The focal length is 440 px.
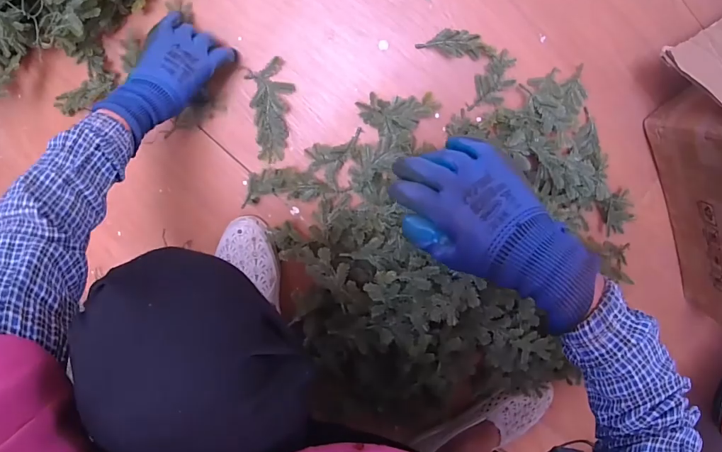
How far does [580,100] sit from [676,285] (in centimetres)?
35.4

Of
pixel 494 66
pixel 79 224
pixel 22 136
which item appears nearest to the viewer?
pixel 79 224

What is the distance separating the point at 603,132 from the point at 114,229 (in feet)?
2.331

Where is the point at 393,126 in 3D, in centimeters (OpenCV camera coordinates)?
(3.8, -11.0, 48.4)

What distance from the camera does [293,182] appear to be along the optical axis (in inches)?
20.79

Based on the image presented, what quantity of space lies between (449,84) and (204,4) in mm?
331

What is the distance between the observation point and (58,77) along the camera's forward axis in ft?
1.710

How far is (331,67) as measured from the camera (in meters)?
0.505

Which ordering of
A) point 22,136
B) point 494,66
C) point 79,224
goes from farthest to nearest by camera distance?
point 22,136 → point 494,66 → point 79,224

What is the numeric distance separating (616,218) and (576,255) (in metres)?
0.277

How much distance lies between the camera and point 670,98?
0.469 meters

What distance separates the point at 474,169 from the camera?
328mm

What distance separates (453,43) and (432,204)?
0.248 m

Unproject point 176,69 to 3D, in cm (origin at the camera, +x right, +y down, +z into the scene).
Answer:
(-19.5, -16.7, 41.7)

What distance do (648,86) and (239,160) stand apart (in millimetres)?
566

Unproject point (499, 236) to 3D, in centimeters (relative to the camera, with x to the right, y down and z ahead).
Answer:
(9.8, 0.9, 29.8)

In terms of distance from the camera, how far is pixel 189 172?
54.9 centimetres

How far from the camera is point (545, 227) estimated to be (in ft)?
0.980

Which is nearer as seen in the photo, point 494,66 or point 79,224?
point 79,224

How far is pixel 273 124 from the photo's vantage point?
1.683 ft

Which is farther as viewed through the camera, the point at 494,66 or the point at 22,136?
the point at 22,136

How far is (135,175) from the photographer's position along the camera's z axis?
1.838 ft
